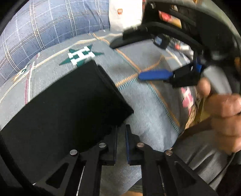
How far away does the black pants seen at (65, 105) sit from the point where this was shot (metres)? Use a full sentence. From the lens, the black pants seen at (65, 105) is about 0.121 metres away.
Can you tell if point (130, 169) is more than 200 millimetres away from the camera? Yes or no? No.
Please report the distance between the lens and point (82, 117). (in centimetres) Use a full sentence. The estimated depth of point (82, 117) from the camera is 11.2 centimetres.
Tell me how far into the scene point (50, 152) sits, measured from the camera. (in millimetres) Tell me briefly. Looking through the camera, point (50, 152) is about 84 millimetres away.
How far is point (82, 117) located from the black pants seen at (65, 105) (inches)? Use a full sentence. The segment joining point (82, 117) and the black pants seen at (65, 105) has a length of 1.5 inches.
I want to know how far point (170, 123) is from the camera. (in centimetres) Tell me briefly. Along the camera's viewing axis, point (170, 123) is 14.1 centimetres out.
